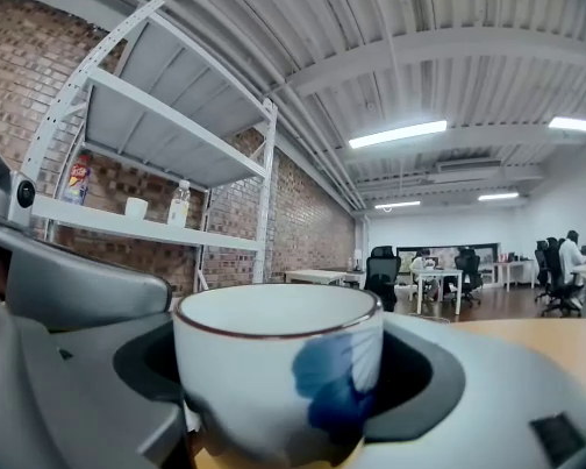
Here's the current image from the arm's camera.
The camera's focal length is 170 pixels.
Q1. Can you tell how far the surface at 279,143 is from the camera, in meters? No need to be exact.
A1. 2.04 meters.

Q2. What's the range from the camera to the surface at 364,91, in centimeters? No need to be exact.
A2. 162 centimeters.

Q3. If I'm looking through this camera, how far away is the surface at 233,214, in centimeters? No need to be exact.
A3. 147 centimeters.

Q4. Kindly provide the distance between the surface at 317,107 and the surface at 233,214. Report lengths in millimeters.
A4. 1771 millimeters.

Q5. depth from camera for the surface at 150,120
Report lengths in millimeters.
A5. 464 millimeters.

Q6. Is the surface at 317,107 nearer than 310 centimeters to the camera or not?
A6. Yes.

